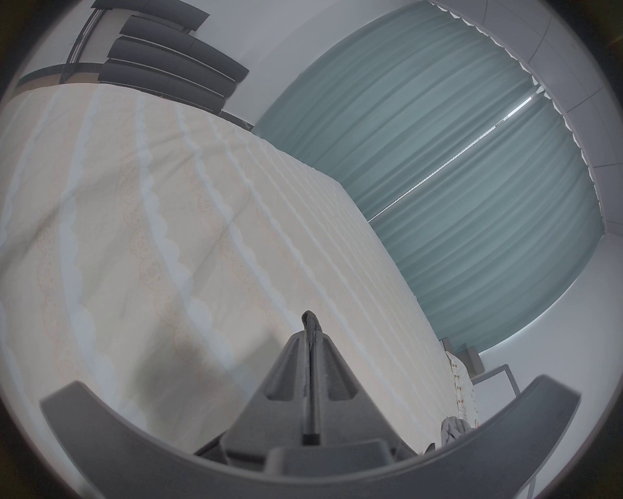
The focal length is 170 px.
The depth of the spot at (241,99) is 1338 millimeters.
The spot at (369,238) lies at roughly 779 millimeters from the camera.
Relative to the camera, the spot at (415,136) sits at a depth of 1034 millimeters.
From where the picture was taken, the spot at (414,363) is about 367 millimeters away.
Between the spot at (284,254) and the spot at (331,130), the one closer to the camera is the spot at (284,254).
The spot at (331,130) and the spot at (397,218) sit about 965 millimeters from each other.
The distance between the lens and the spot at (397,218) is 1217 millimeters.
